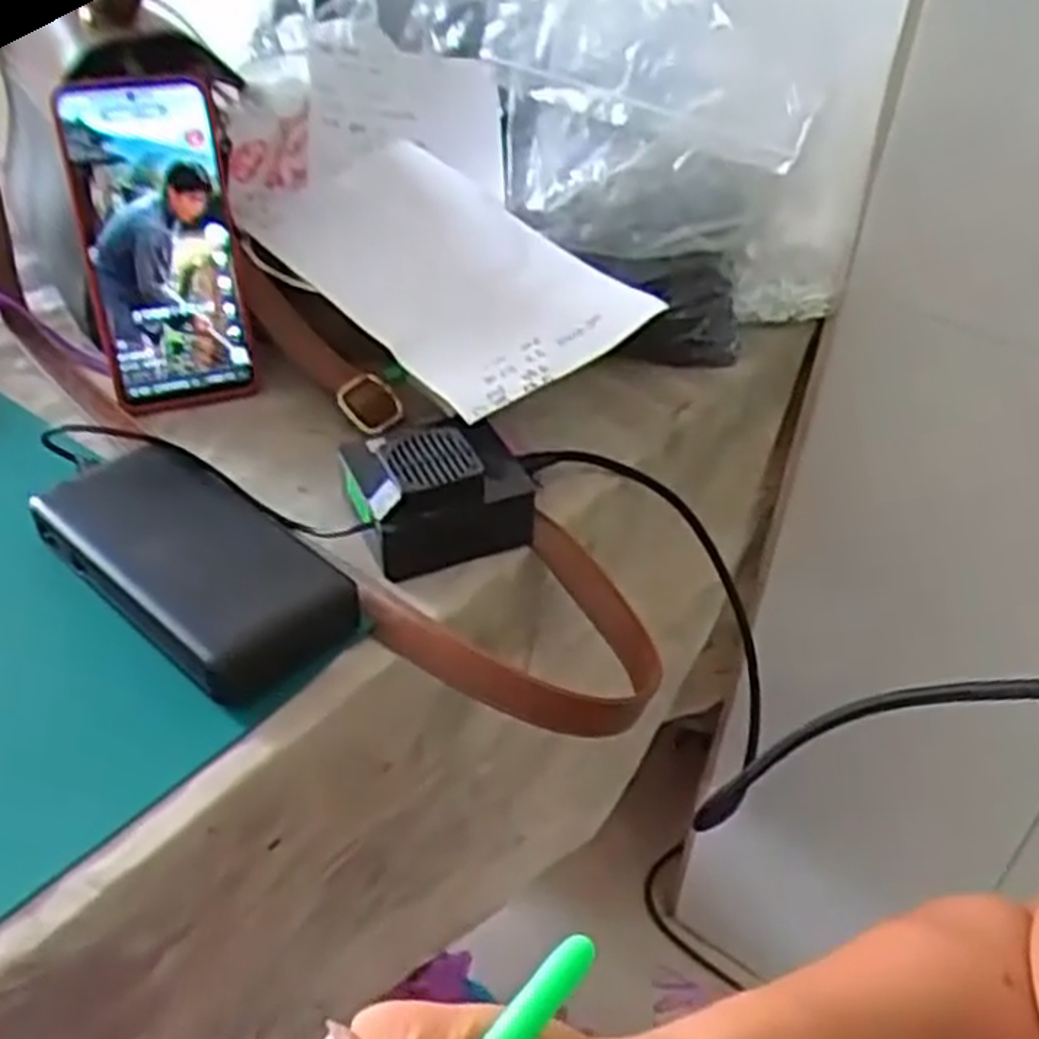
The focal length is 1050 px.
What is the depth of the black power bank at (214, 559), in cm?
45.1
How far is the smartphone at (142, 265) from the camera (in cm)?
54.4
